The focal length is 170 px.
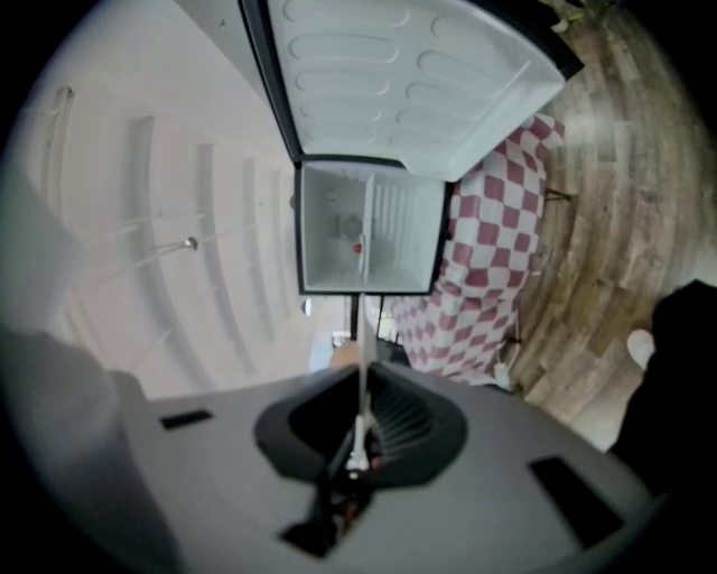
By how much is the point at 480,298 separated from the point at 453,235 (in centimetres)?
22.2

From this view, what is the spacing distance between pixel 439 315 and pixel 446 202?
1.242 ft

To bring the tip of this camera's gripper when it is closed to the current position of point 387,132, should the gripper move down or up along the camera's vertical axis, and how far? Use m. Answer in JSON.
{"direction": "up", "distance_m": 0.367}

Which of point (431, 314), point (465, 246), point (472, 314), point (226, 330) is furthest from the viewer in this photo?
point (226, 330)

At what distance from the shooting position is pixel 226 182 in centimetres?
250.2

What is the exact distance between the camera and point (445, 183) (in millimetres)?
437

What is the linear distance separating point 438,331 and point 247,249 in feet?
14.041

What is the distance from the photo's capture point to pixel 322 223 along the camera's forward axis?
25.14 inches

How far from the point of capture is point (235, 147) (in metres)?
2.306

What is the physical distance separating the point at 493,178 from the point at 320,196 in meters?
0.566

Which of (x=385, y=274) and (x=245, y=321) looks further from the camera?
(x=245, y=321)

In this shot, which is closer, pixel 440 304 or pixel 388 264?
pixel 440 304

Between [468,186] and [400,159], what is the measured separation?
0.218 metres

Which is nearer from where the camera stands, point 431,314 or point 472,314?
point 472,314

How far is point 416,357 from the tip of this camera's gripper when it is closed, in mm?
737

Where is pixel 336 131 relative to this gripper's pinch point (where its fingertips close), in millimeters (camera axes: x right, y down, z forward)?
(-47, -366, 170)

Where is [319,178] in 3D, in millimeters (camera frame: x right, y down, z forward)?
(-148, -360, 518)

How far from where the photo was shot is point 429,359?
0.610m

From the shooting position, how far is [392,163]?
1.203 feet

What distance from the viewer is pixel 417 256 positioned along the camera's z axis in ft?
2.031

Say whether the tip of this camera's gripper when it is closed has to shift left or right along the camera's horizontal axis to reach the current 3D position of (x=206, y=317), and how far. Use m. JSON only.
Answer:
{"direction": "left", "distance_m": 2.886}

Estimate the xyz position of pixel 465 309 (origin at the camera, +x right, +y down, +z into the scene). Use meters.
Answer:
(0.338, 0.088, 0.501)

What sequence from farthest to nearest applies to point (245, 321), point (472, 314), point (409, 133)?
point (245, 321) > point (472, 314) > point (409, 133)

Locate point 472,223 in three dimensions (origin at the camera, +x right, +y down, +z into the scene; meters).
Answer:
(0.298, -0.162, 0.397)

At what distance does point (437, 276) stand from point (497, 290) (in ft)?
0.700

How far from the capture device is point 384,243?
700mm

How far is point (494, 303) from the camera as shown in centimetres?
50.7
